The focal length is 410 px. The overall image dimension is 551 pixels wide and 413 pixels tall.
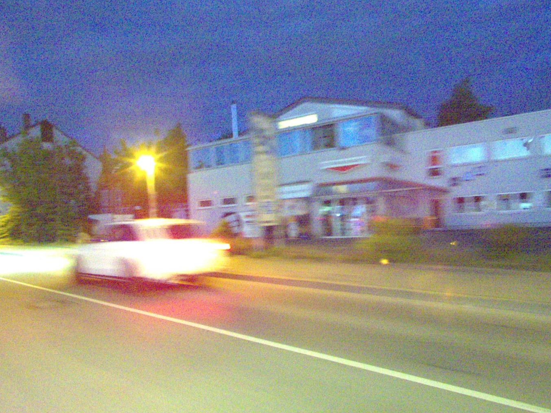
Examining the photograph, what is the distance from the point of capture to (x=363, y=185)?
23.2 m

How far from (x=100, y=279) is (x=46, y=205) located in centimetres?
2151

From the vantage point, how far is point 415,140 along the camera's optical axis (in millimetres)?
27169

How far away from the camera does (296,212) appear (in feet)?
84.0

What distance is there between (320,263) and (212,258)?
4607 mm

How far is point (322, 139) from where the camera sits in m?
30.9

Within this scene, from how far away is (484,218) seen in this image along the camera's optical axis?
24789 mm

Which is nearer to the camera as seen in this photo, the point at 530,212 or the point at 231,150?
the point at 530,212

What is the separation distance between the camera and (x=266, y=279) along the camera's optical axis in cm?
987

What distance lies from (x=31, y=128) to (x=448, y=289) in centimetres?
4972

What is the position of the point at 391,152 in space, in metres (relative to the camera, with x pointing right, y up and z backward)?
(7.00, 3.20, -24.43)

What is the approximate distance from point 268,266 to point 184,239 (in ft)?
14.6

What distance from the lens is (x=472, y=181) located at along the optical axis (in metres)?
25.1

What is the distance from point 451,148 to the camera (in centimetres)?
2591

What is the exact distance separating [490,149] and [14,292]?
2503 cm

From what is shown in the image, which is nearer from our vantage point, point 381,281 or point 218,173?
point 381,281

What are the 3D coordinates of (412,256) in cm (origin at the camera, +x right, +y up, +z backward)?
(351, -125, -1022)

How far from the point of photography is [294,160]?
25814 mm

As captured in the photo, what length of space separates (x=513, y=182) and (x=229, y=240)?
2189cm

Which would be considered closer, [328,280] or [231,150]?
[328,280]

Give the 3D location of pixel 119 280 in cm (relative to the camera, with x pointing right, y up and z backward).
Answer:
(-349, -163, -917)

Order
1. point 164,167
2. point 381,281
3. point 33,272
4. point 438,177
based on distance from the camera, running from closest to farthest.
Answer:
point 381,281, point 33,272, point 438,177, point 164,167

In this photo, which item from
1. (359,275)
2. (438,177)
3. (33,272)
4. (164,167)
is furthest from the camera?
(164,167)
